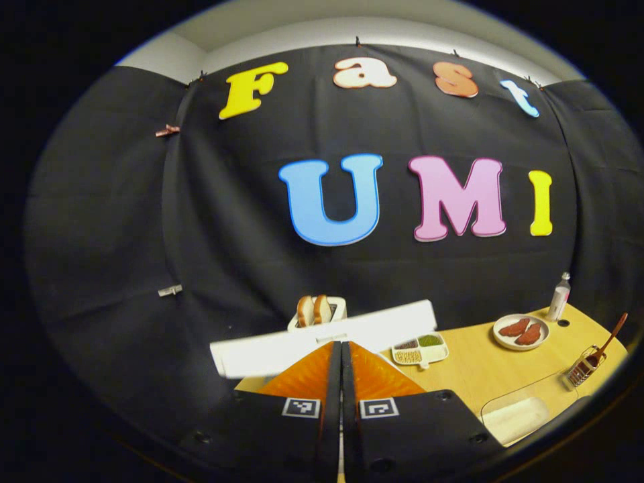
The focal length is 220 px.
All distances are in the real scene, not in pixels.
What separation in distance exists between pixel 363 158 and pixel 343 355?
636 mm

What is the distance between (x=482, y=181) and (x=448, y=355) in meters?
0.620

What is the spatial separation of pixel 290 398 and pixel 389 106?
81.7 cm

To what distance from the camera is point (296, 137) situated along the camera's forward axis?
0.634 m

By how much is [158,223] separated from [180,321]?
0.441m

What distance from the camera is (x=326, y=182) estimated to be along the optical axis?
0.645 meters

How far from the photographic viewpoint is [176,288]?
2.214 ft

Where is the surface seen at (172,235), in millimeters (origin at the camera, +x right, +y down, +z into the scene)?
(-586, -29, 688)

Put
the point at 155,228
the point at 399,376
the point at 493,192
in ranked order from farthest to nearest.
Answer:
1. the point at 155,228
2. the point at 493,192
3. the point at 399,376

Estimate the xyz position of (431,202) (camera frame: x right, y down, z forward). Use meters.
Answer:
(0.333, -0.137, 0.585)

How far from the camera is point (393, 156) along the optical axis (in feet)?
1.963

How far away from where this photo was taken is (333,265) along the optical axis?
66.8 centimetres

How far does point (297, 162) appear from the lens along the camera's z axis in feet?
2.140

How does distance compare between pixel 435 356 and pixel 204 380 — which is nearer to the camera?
pixel 435 356

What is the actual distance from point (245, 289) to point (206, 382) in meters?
0.570

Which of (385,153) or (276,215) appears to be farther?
(276,215)

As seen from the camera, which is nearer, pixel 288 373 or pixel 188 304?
pixel 288 373

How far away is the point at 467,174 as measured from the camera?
543 millimetres

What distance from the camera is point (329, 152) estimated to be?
2.068ft

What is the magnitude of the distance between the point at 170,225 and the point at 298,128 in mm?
620

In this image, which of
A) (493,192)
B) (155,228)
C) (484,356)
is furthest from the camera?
(155,228)

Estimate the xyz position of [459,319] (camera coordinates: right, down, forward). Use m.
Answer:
(0.479, 0.313, 0.597)

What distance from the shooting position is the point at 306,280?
68.8cm
